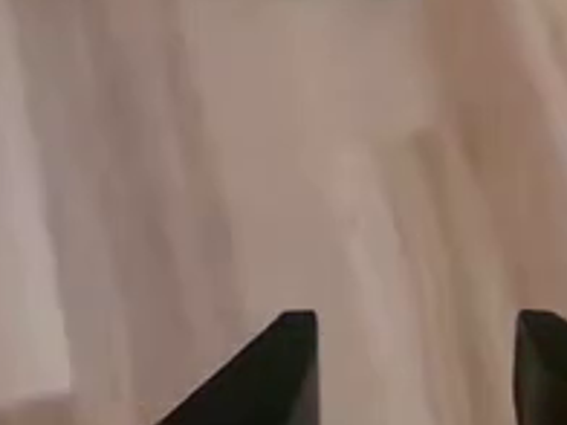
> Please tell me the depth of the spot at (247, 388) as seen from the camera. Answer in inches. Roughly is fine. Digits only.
3
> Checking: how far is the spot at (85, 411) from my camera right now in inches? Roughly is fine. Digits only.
11
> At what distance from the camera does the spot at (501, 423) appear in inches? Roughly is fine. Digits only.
11
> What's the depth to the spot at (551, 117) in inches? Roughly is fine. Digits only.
12
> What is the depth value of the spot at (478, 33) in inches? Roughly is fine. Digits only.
12
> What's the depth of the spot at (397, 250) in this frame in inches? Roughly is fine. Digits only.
11
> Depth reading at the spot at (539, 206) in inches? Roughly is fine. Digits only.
12
